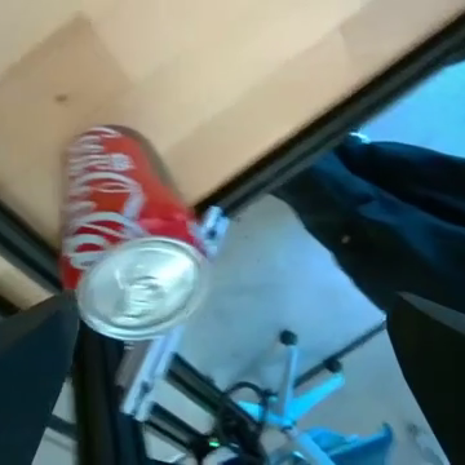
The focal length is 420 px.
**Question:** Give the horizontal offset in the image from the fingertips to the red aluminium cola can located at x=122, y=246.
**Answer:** left: 0.036 m

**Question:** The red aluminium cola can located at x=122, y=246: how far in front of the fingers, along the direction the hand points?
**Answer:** ~0.054 m

